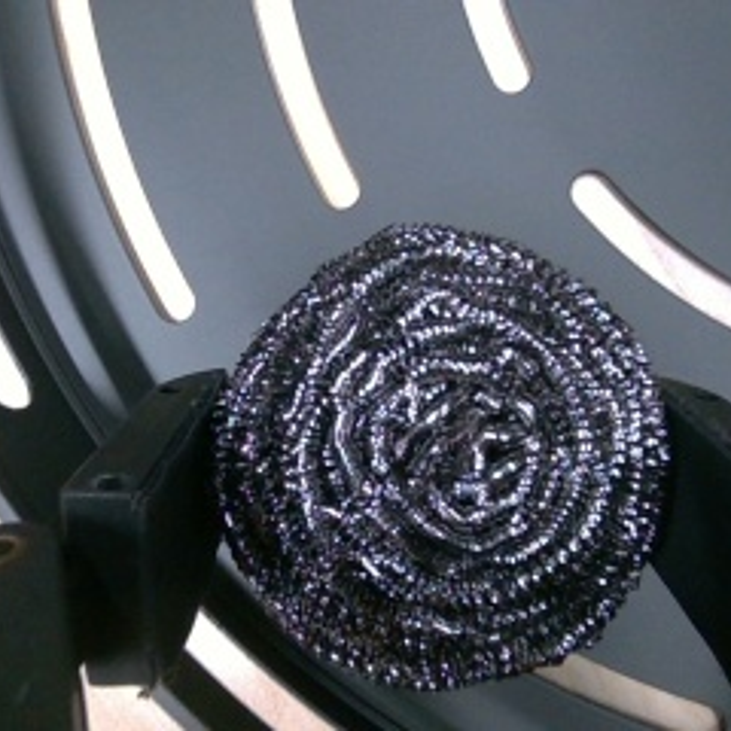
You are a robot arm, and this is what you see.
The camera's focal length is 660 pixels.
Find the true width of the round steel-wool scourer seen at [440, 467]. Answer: About 5.0 centimeters.
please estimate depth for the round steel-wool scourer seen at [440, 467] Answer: About 6.9 centimeters.
